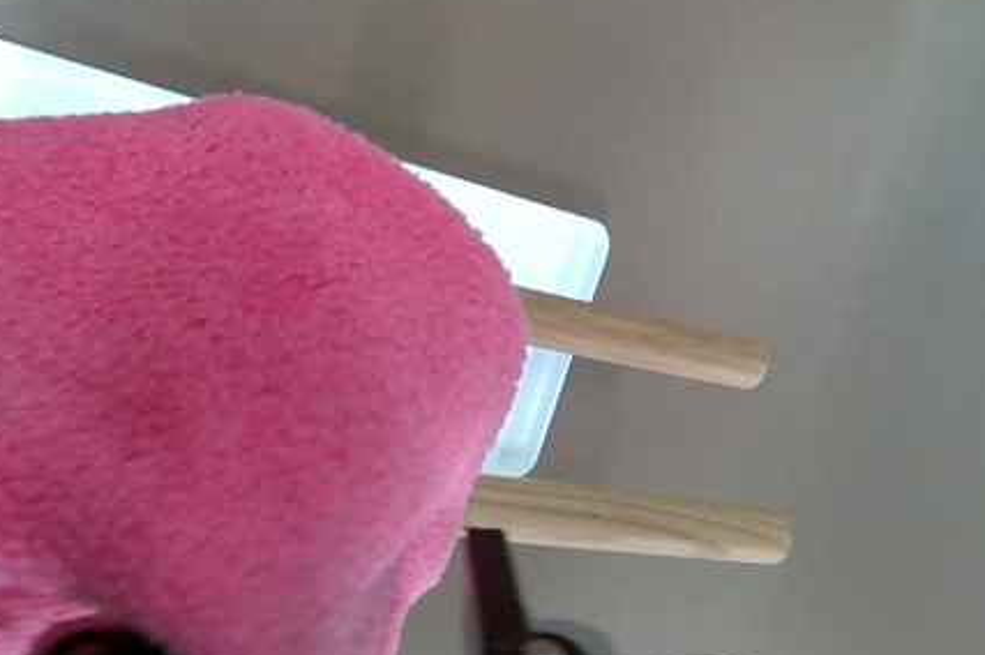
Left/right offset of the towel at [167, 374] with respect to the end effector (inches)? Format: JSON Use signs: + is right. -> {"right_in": -0.7}
